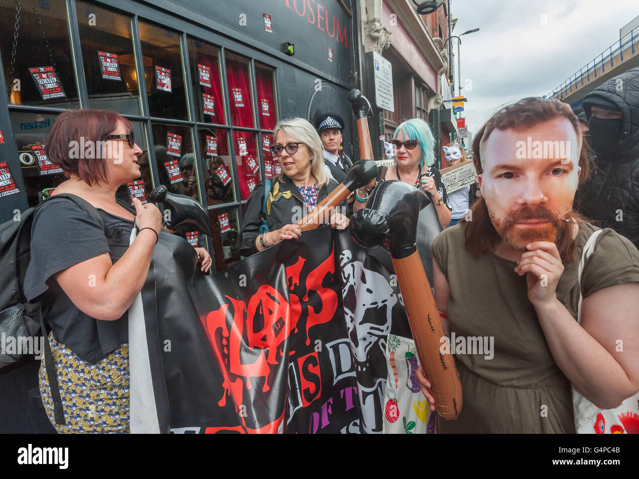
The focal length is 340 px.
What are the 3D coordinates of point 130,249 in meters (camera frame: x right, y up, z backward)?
(-0.71, -0.04, -1.27)

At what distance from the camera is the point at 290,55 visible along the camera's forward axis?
14.9 feet

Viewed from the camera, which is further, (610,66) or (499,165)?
(610,66)

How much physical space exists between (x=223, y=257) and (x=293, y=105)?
8.00 ft

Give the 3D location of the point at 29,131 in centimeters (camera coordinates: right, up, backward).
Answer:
(-171, 64, -200)

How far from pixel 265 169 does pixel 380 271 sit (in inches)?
110

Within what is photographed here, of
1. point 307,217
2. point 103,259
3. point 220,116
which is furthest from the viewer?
point 220,116

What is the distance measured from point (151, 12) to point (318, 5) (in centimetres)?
330

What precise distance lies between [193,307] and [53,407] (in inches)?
26.1

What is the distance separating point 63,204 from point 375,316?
4.51ft

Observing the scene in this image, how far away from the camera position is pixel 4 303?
132 centimetres

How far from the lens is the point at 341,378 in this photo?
1.81 m

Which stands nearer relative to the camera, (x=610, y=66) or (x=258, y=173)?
(x=610, y=66)

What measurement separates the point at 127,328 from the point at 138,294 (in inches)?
7.0

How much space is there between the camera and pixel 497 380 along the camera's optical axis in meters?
1.12

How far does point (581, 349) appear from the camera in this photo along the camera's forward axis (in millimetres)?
946

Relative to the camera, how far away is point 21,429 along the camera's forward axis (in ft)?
5.69

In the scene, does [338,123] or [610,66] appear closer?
[610,66]

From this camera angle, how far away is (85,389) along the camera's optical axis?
1.34 meters

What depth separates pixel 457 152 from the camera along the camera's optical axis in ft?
12.4

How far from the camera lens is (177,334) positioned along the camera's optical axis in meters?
1.43

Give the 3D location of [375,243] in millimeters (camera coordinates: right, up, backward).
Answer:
(179, -13, -1082)

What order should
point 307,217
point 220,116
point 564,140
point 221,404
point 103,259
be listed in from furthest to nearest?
point 220,116 > point 307,217 > point 221,404 > point 103,259 > point 564,140
